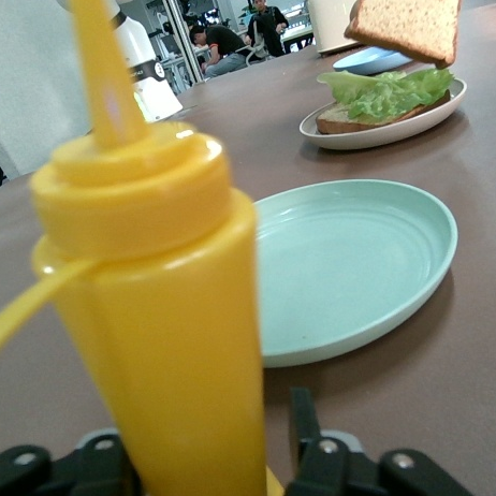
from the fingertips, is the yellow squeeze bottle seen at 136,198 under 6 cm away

Nope.

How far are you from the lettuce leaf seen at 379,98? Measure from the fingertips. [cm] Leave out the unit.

43.4

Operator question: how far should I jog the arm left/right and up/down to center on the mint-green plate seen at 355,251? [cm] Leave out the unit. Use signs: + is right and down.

(8.1, -4.9)

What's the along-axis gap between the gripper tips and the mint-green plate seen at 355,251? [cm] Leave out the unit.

13.4

